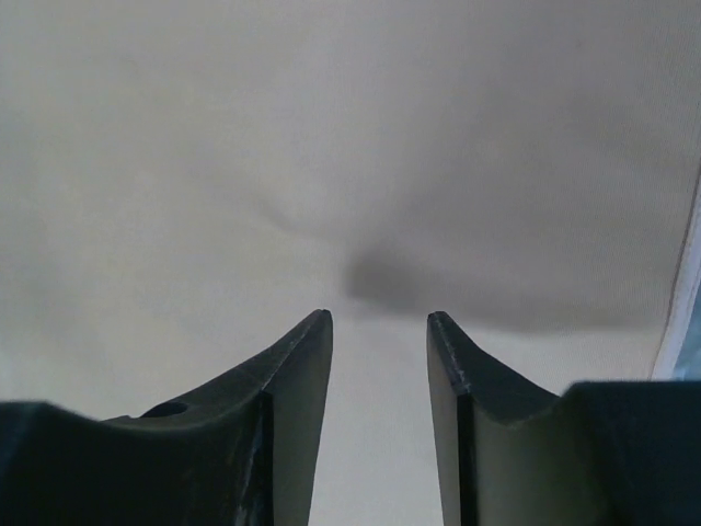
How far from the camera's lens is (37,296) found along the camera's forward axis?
0.185m

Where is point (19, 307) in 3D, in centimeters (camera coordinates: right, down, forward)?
(-12.2, 1.6, 18.7)

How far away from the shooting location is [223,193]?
0.527ft

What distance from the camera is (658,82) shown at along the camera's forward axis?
129 millimetres

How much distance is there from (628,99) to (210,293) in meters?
0.149

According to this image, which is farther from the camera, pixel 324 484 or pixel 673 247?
pixel 324 484

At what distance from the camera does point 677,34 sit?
12.4 centimetres

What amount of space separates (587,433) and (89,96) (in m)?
0.171

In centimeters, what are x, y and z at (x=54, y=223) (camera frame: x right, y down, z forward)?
(-10.1, -1.4, 17.3)

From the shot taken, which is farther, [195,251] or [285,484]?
[195,251]

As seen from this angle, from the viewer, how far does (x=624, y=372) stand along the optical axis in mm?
160

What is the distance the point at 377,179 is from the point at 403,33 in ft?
0.142

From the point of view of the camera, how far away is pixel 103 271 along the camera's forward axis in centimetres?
17.7

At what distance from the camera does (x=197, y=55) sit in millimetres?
147

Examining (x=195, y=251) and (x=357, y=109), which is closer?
(x=357, y=109)

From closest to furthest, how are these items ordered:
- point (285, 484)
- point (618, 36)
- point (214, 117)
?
point (285, 484), point (618, 36), point (214, 117)

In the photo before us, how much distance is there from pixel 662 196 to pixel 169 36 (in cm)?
15.9

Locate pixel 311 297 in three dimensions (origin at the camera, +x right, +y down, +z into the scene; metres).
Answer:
(-0.013, 0.012, 0.168)

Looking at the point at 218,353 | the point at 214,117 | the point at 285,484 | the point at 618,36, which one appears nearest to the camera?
the point at 285,484

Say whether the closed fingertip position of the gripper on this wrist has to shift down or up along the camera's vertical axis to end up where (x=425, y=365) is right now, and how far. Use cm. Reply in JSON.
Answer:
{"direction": "down", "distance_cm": 1.9}

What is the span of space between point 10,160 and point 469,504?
17.7cm

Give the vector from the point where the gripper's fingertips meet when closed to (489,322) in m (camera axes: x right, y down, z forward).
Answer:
(0.039, 0.003, 0.012)

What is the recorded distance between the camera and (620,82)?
5.15 inches

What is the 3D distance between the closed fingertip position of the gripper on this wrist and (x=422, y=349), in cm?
2.9

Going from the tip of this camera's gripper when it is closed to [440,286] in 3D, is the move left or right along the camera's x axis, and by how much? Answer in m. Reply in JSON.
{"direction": "right", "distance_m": 0.022}

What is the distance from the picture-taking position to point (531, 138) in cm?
14.0

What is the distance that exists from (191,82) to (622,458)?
154 mm
